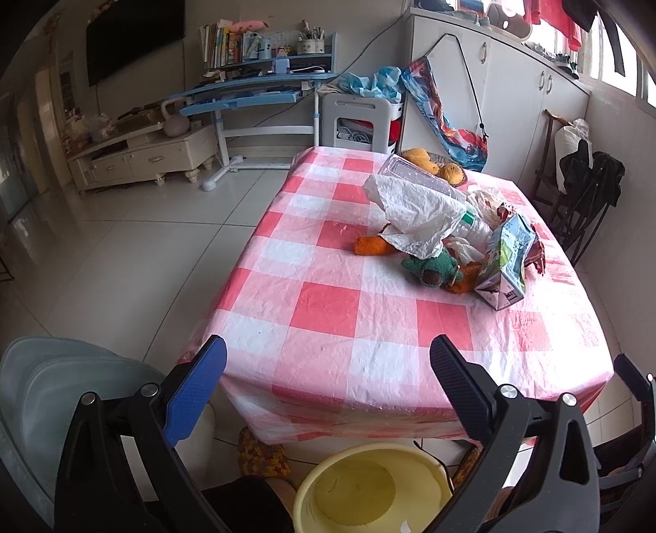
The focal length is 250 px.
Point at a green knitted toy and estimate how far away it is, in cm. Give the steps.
Location: (426, 270)
Endpoints: (429, 258), (435, 286)
Span in pixels = √((435 − 429)² + (286 − 258)²) = 29 px
Real span ≈ 2.8 cm
Depth = focal length × real span / span in pixels = 250 × 2.8 / 29 = 24.1 cm
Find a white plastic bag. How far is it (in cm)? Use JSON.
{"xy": [414, 209], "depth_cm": 25.2}
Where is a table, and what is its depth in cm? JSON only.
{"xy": [328, 308], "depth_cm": 22.7}
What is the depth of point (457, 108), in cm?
94.5
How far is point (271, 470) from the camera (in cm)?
35.0
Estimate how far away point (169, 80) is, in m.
1.13
